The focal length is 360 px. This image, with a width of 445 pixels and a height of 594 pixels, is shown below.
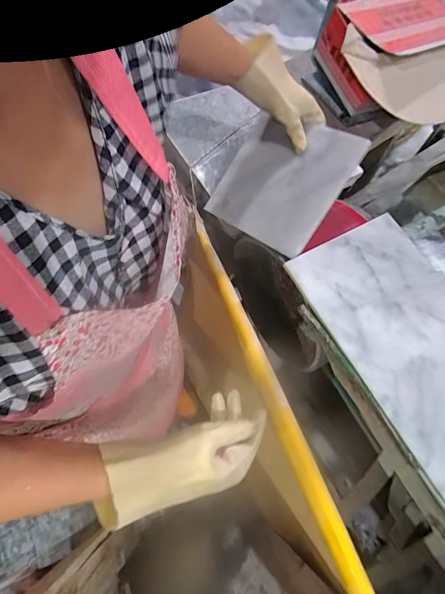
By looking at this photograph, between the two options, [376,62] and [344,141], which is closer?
[344,141]

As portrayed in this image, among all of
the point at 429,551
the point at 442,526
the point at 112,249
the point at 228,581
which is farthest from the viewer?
the point at 228,581

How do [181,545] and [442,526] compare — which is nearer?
[442,526]

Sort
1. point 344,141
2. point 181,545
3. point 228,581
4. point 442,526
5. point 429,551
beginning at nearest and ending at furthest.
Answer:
point 442,526, point 344,141, point 429,551, point 228,581, point 181,545

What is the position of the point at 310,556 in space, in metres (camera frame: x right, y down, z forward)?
(0.172, 0.507, 0.729)

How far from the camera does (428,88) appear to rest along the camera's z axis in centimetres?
73.4

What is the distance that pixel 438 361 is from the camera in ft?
1.65

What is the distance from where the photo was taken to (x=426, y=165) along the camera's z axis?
37.43 inches

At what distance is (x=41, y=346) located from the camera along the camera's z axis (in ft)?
0.67

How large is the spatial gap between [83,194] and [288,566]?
0.88 m

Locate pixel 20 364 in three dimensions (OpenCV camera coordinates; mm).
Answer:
(-117, 39, 208)

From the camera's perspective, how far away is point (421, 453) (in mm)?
458

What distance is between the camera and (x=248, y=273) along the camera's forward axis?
2.690 feet

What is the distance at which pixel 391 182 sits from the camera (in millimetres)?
967

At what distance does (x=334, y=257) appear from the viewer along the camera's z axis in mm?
538

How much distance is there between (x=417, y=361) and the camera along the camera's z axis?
1.643 feet

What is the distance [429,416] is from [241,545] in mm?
816

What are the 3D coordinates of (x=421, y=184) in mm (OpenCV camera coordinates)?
(578, -327, 1070)

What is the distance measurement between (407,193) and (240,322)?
81.5 cm

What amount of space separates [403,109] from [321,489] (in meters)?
0.74

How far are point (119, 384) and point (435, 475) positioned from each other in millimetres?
400

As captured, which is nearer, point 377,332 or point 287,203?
point 377,332

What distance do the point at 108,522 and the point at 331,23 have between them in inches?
37.11
